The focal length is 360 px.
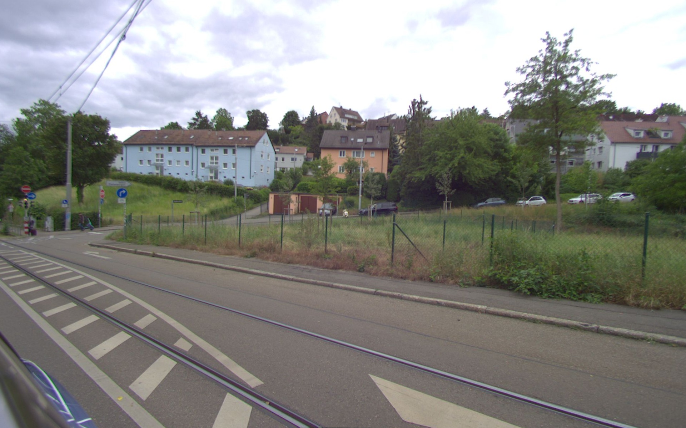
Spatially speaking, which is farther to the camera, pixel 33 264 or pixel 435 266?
pixel 33 264

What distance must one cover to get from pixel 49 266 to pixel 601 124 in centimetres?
3902

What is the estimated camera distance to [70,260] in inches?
505

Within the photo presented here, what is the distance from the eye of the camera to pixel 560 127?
1148 inches

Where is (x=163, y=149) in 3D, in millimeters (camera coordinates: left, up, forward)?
(35956, 12722, 73507)

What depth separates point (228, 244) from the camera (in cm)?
1489

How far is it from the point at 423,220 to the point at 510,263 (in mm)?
23189

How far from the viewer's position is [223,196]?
5672 centimetres

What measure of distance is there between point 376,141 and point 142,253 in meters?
54.8

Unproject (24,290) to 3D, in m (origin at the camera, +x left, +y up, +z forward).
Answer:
(6.48, -1.57, 7.37)

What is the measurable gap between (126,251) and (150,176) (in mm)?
53002

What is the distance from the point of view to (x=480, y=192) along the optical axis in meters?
47.6

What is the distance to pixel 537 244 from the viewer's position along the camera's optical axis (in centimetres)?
751

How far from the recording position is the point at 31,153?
224 ft

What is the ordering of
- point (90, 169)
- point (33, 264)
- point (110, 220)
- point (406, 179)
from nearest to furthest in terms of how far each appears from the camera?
point (33, 264) < point (110, 220) < point (406, 179) < point (90, 169)

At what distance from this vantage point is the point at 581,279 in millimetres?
6594

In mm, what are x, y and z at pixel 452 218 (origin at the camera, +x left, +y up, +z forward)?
(-10080, -527, 31270)

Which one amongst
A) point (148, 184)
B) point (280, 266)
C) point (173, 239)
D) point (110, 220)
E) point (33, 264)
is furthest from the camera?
point (148, 184)

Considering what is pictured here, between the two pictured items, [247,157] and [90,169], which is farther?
[247,157]

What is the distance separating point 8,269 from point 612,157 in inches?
3269

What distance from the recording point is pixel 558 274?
23.2 ft

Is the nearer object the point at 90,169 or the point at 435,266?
the point at 435,266

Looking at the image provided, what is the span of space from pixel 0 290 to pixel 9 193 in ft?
243
